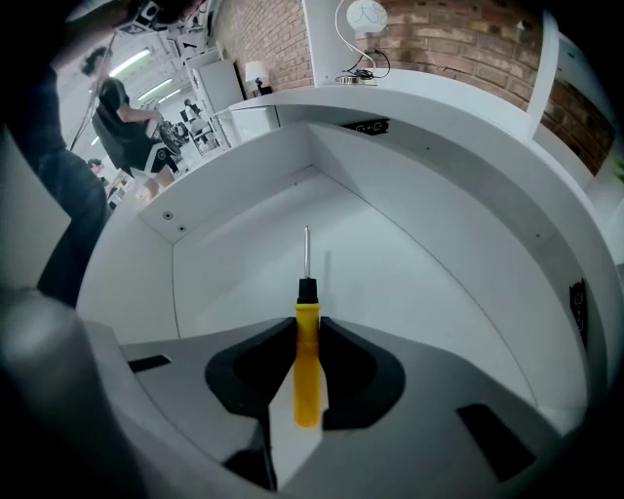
Tell me the distance from the viewpoint to the spot at x=265, y=312. Measure in centimeters.
13.5
So which is further, the screwdriver or the spot at x=215, y=214?
spot at x=215, y=214
How much more remote from the camera is the spot at x=230, y=208 than the open white drawer at x=409, y=254? Measure in centimeters.
8.1
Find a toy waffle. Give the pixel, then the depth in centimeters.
can't see any toy waffle
